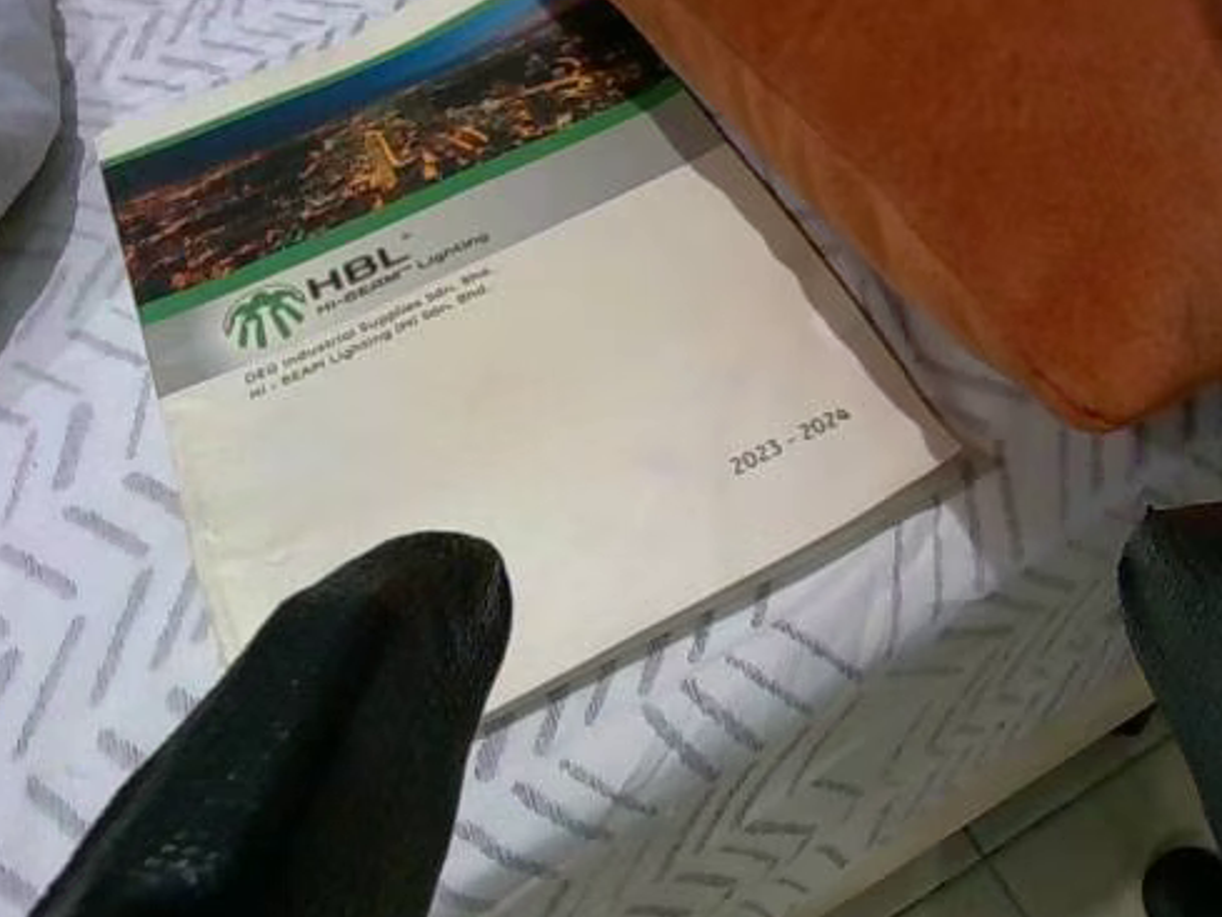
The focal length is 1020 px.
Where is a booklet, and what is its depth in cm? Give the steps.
Pixel: (463, 278)
Endpoints: (180, 476), (777, 208)
Size in pixels = √((777 - 180)² + (476 - 208)²) = 654 px
True size ≈ 20.1 cm
Depth = focal length · true size / size in pixels = 1020 · 20.1 / 654 = 31.3 cm
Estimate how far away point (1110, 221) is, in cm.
19.6
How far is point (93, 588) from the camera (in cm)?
28.4
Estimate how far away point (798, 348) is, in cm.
30.4
